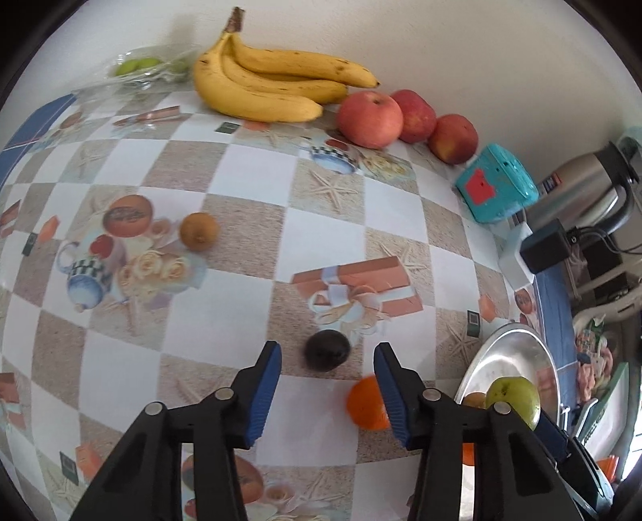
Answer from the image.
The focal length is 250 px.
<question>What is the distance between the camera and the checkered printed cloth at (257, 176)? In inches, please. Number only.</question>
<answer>7.4</answer>
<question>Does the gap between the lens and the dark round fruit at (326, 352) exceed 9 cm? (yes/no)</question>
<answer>yes</answer>
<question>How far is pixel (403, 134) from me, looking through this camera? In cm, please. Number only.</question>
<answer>26.7</answer>
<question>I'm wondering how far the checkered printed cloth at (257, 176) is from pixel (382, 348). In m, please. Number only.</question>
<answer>0.166</answer>
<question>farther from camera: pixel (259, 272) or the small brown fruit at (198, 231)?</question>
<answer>pixel (259, 272)</answer>
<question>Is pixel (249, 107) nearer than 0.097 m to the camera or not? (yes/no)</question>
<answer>no</answer>
